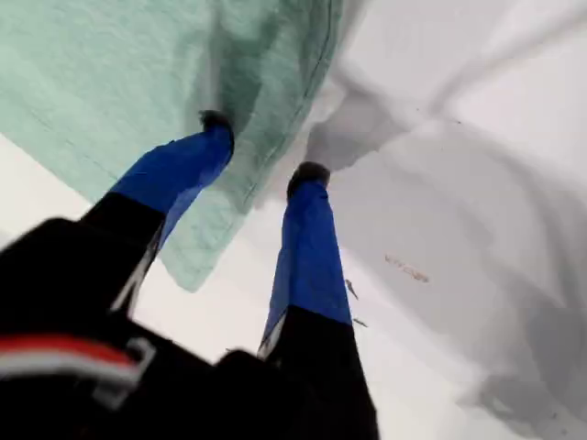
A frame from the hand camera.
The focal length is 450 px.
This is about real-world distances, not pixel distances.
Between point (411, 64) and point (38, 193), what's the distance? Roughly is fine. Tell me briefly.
Around 23 cm.
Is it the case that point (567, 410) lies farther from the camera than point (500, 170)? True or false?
True.
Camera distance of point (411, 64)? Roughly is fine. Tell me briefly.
Roughly 14 cm from the viewpoint.
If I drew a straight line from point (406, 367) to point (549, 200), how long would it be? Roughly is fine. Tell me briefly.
Somewhere around 11 cm.
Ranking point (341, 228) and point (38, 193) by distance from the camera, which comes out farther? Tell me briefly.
Point (38, 193) is the farther one.
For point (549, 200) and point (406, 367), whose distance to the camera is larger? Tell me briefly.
Probably point (406, 367).
